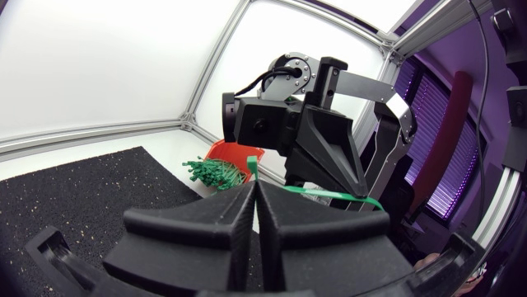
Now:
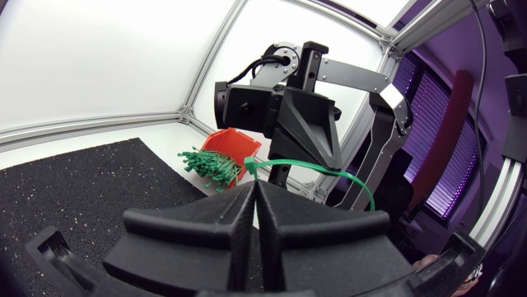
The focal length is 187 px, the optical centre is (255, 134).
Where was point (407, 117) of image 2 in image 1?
[411, 126]
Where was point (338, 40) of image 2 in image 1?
[339, 46]
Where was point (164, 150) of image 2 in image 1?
[168, 159]
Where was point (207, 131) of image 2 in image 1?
[210, 139]
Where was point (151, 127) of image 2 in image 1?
[153, 135]
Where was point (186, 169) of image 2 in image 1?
[191, 178]
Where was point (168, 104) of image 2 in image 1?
[170, 111]
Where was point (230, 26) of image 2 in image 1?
[231, 33]
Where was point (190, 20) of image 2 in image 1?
[192, 26]
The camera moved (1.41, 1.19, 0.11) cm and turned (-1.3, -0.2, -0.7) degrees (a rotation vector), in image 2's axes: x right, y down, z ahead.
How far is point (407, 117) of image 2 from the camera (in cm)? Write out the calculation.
Same point in image 1: (411, 126)
Lens distortion: too large to triangulate
Depth ≈ 30.0 cm
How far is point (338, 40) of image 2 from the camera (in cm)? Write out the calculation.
Same point in image 1: (339, 46)
Lens distortion: too large to triangulate
Depth ≈ 66.5 cm
